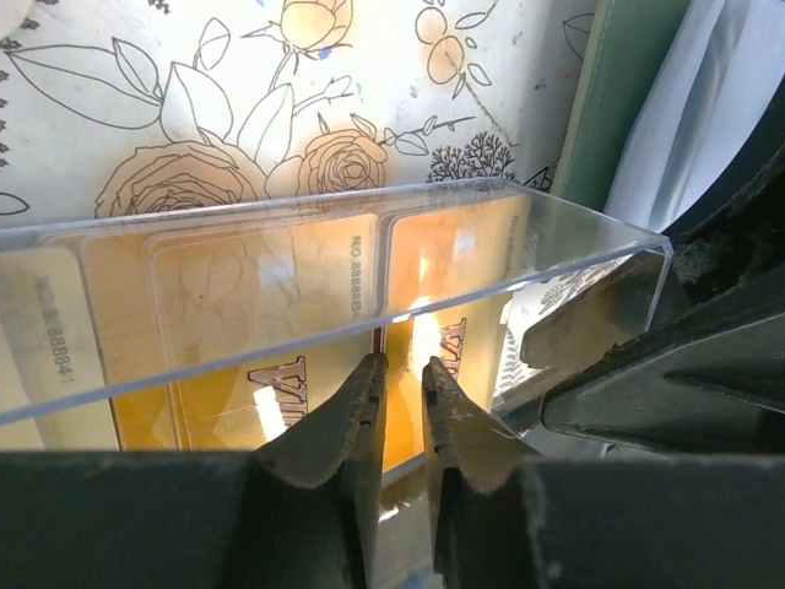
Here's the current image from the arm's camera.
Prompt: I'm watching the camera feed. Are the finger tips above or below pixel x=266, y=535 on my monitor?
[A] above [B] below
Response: A

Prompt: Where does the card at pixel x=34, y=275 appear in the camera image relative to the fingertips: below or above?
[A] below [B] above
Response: B

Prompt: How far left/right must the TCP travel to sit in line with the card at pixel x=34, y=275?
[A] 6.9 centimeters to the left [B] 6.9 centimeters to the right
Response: A

